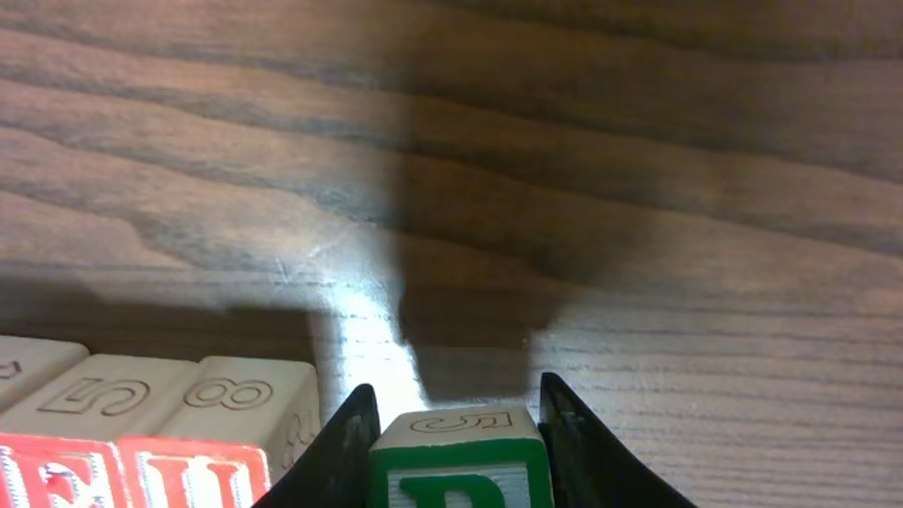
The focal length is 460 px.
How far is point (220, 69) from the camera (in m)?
0.096
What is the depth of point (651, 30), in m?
0.089
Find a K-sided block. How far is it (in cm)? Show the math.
Location: (456, 457)
Endpoints: (370, 457), (546, 457)
Apparent span = 546 − 370 = 176 px
Physical span ≈ 2.9 cm
Distance from the camera = focal length × physical span / apparent span = 460 × 2.9 / 176 = 7.6 cm
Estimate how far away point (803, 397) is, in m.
0.110
